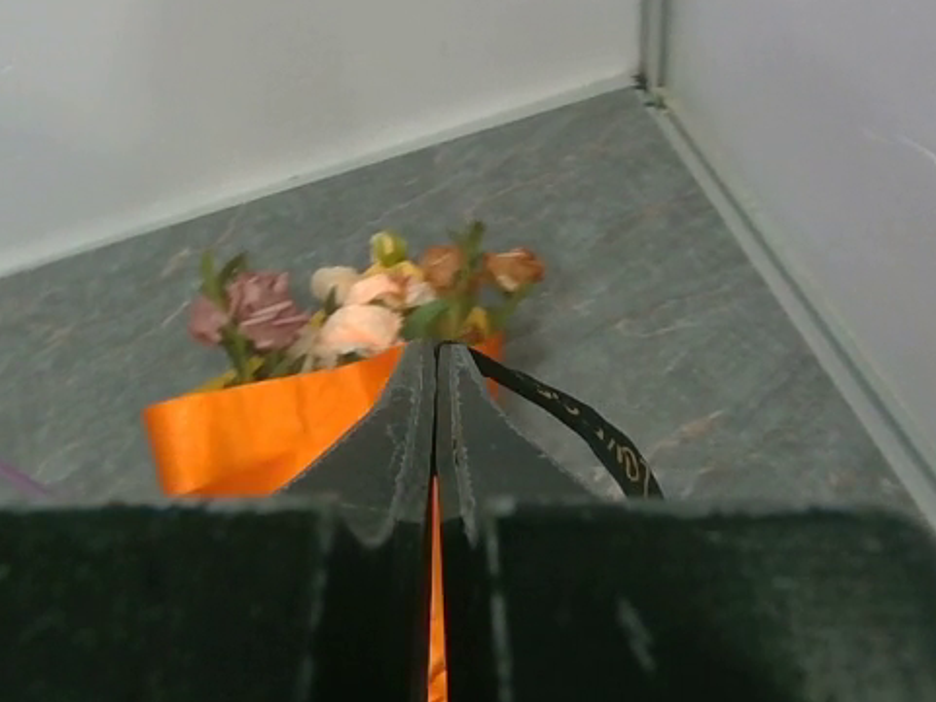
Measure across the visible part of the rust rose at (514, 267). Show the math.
Actual size ≈ 4.1 cm
Opposite edges: (490, 277), (537, 258)
Apparent size = √((537 − 490)² + (277 − 258)²) = 51 px
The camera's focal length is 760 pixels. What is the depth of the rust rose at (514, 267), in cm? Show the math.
Depth = focal length × actual size / apparent size = 760 × 4.1 / 51 = 61.1 cm
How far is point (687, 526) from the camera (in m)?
0.034
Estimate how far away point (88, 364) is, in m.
0.679
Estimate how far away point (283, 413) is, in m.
0.513
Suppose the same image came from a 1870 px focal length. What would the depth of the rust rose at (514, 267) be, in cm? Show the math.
Depth = focal length × actual size / apparent size = 1870 × 4.1 / 51 = 150.3 cm
